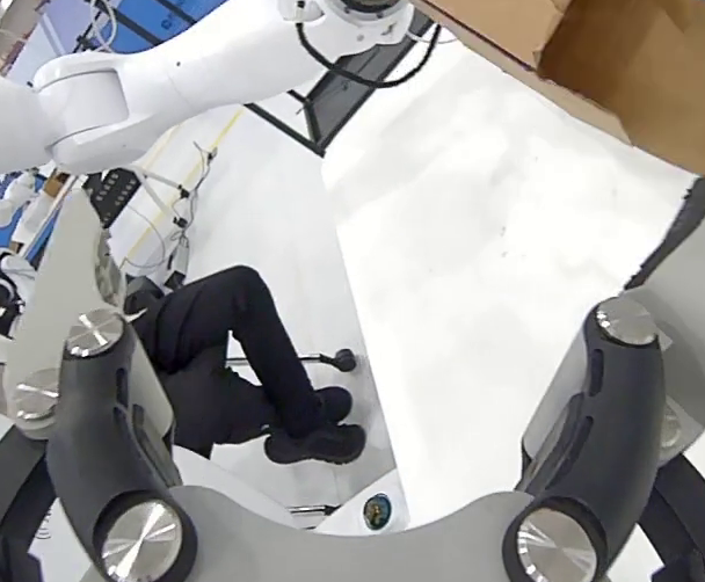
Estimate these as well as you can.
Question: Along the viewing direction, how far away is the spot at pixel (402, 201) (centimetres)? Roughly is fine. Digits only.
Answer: 57

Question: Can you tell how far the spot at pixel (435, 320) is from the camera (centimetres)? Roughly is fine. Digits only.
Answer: 46

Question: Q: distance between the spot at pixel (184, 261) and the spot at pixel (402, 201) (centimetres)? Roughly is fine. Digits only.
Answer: 313

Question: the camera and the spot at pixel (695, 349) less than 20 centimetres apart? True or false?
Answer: true

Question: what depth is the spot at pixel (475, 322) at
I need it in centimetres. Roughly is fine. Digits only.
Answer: 43

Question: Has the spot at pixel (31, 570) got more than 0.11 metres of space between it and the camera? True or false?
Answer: false

